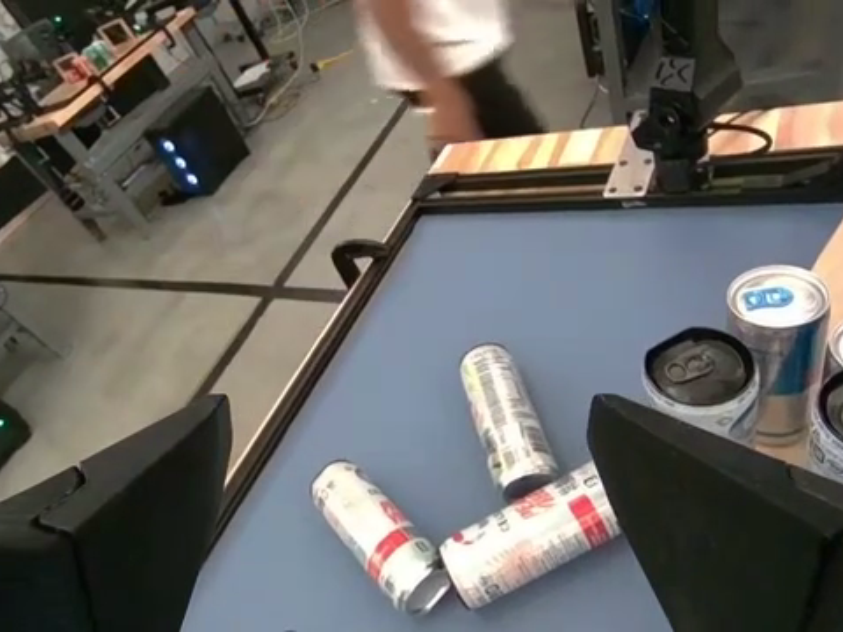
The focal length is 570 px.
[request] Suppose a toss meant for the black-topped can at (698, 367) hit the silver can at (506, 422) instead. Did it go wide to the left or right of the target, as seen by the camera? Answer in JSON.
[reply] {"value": "left"}
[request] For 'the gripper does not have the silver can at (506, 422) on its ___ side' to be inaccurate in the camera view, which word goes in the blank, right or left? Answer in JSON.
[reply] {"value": "right"}
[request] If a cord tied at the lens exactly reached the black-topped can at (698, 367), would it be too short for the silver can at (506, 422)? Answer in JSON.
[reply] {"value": "yes"}
